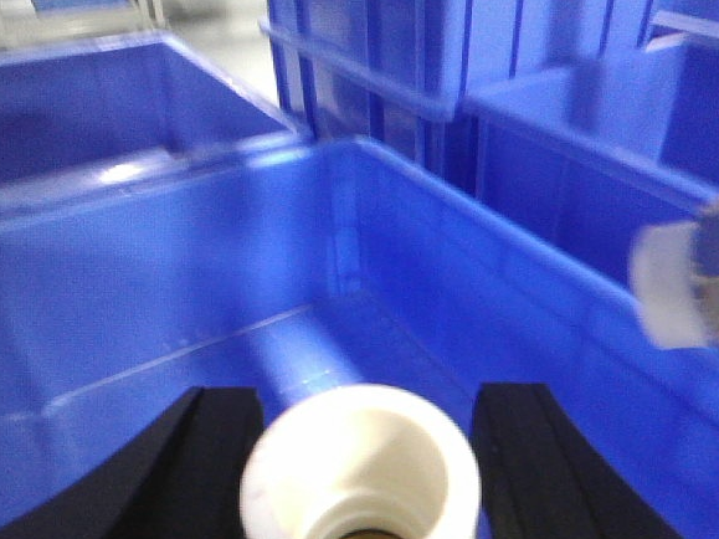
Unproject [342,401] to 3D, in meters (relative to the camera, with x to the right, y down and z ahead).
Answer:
(-0.003, 0.024, 0.109)

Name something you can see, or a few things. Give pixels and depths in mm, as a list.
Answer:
- valve (361, 475): 109 mm
- blue box (222, 253): 502 mm

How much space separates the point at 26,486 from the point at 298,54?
0.604 meters

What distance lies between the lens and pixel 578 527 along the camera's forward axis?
0.242 ft

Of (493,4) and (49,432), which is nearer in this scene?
(49,432)

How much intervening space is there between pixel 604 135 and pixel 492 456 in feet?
2.206

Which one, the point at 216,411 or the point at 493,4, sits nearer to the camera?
the point at 216,411

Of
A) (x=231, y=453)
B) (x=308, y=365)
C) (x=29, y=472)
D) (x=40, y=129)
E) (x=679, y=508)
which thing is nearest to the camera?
(x=231, y=453)

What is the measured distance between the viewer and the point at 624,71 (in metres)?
0.659

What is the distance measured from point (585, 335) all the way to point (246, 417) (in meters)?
0.274

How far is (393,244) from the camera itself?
51.8cm

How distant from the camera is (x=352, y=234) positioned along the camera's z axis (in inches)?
22.17

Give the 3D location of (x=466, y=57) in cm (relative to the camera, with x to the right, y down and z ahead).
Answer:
(10.0, -19.8, 56.3)

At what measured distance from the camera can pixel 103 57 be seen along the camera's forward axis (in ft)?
2.649

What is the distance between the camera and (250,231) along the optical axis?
512 millimetres

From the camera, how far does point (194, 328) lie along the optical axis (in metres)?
0.525

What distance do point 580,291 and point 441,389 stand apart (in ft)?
0.568

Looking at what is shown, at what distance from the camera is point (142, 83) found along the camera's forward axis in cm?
86.2
